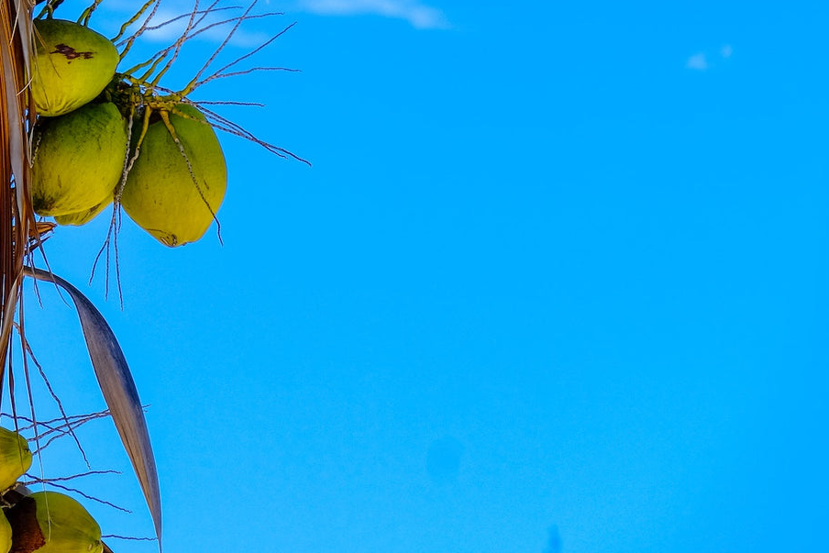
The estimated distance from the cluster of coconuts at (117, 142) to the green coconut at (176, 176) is 0.12 metres.
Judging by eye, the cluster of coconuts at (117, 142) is 3.08 metres from the camera.
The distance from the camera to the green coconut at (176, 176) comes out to 3.13 metres.
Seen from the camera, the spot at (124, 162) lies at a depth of 3.12 metres.
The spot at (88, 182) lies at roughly 3.05 metres from the camera.
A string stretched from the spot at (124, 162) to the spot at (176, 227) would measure 0.16 metres.
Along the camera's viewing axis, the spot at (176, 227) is 3.18 metres out.
